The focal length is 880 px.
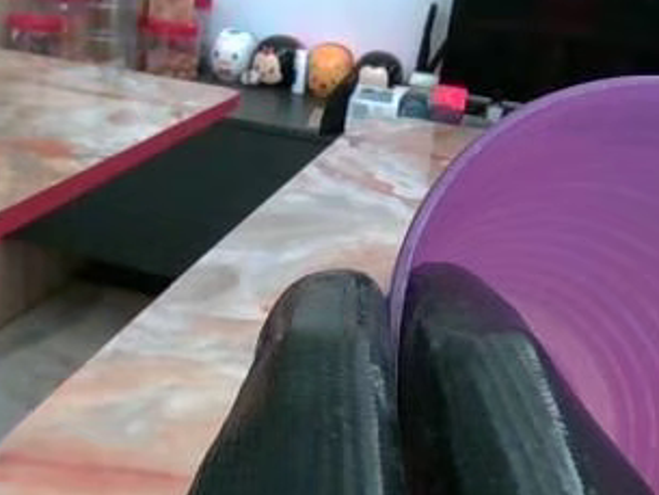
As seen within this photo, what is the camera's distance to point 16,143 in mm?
784

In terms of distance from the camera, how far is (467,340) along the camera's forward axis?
0.246 feet

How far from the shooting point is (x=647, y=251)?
13.6 centimetres

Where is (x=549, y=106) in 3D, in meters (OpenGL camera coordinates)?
(0.026, 0.017, -0.105)

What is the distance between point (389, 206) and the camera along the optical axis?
2.434 feet

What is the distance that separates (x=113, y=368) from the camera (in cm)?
44.2

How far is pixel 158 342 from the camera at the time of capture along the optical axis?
0.471 meters

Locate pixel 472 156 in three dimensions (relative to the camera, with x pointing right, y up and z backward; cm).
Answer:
(1.7, 1.1, -10.4)

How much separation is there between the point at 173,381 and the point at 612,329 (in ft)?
1.048

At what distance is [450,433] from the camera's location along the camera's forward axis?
0.068 m

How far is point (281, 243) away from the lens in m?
0.634

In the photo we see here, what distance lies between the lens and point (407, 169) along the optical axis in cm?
85.7

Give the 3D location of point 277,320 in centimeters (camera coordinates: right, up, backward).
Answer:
(-0.5, -0.7, -8.5)

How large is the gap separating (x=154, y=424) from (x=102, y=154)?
1.441 ft
